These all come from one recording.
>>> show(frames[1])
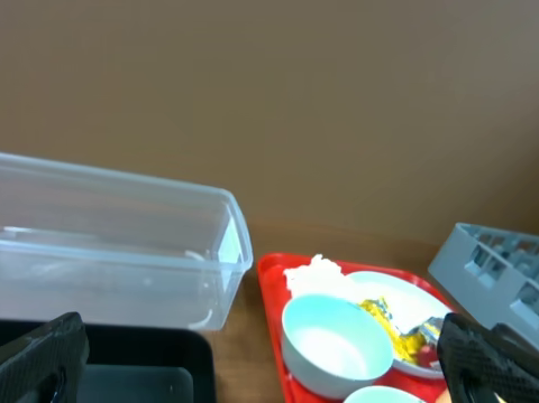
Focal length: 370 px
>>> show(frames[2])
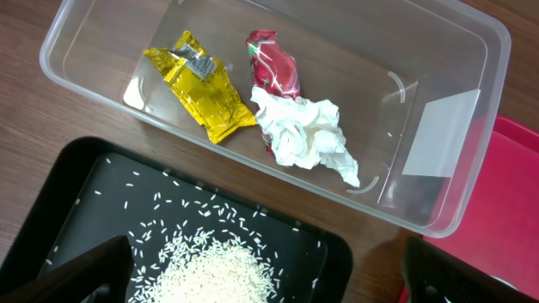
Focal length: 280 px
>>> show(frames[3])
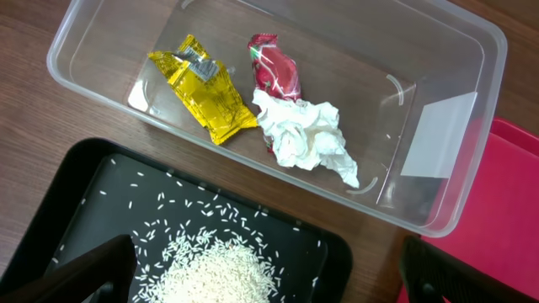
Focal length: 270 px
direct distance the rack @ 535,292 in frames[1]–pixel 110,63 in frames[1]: 67.6 centimetres.
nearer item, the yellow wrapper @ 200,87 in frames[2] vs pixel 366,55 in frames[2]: The yellow wrapper @ 200,87 in frames[2].
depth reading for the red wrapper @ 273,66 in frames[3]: 25.9 centimetres.
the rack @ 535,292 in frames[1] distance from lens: 49.6 centimetres.
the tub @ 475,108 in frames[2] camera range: 22.7 centimetres.
